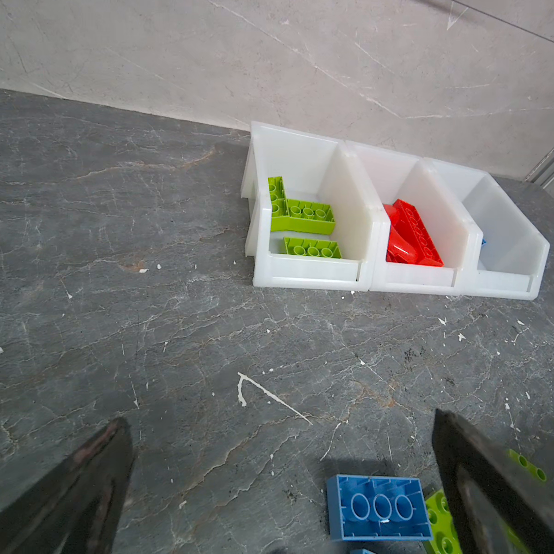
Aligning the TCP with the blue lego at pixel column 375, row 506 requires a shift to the right.
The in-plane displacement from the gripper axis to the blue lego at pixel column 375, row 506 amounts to 5.9 cm right and 13.6 cm down.
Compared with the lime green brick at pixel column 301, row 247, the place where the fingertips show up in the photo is lower.
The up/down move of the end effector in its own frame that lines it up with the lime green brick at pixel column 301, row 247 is 4.0 cm down.
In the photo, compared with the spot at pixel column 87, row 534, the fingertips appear higher.
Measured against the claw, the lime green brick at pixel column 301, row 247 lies right.
